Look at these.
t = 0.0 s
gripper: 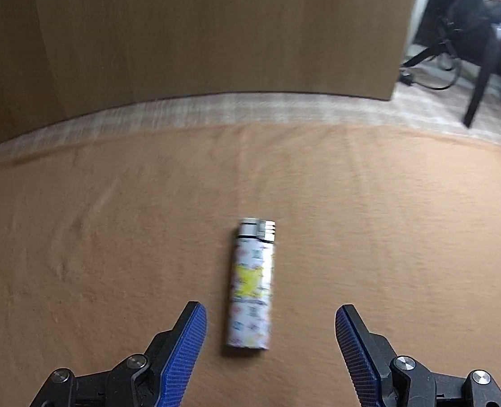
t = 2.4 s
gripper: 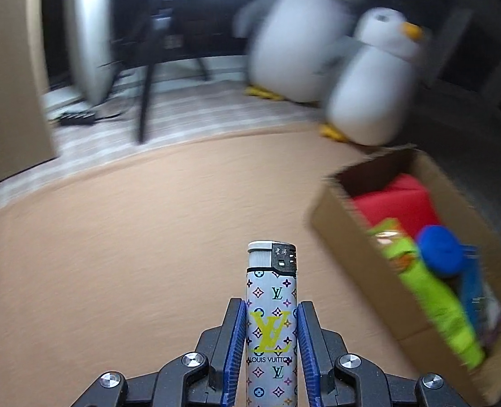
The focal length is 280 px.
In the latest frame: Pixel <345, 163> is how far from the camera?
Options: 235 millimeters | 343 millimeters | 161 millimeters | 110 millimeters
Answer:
343 millimeters
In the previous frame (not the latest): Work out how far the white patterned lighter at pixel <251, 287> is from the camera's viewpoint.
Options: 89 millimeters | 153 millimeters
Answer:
153 millimeters
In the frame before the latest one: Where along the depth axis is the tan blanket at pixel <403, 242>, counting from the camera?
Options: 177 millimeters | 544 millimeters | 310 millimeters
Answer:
177 millimeters
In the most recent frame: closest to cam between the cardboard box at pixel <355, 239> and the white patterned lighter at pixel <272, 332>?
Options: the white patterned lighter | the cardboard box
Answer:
the white patterned lighter
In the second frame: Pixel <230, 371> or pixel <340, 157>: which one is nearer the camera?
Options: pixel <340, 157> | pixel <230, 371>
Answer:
pixel <230, 371>
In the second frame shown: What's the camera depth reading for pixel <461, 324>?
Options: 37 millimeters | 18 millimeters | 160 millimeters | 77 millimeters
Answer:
160 millimeters
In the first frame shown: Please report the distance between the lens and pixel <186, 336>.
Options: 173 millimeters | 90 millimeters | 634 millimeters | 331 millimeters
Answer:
90 millimeters
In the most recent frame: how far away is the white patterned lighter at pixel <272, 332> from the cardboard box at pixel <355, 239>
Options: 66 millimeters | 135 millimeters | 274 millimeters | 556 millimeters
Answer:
135 millimeters
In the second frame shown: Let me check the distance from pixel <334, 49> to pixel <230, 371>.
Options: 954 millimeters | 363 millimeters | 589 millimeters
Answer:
363 millimeters
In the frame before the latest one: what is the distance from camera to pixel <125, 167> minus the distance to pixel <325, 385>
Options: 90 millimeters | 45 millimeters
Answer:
90 millimeters
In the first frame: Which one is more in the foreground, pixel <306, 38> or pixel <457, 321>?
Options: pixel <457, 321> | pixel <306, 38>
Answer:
pixel <457, 321>
